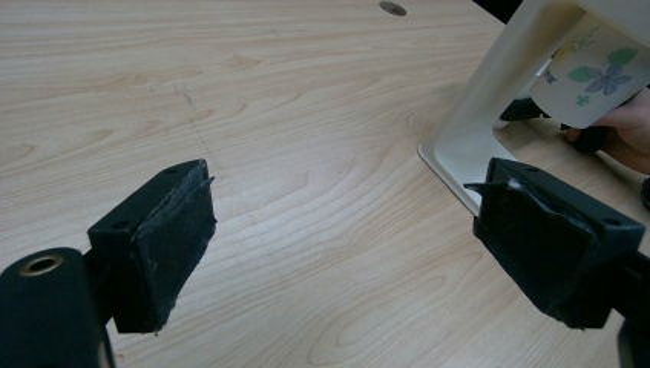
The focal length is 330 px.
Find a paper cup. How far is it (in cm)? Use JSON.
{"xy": [597, 72], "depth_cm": 22.2}
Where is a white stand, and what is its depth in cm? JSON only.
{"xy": [459, 149], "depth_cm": 34.2}
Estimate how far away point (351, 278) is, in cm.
23.9
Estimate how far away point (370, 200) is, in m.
0.288
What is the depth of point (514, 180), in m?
0.086
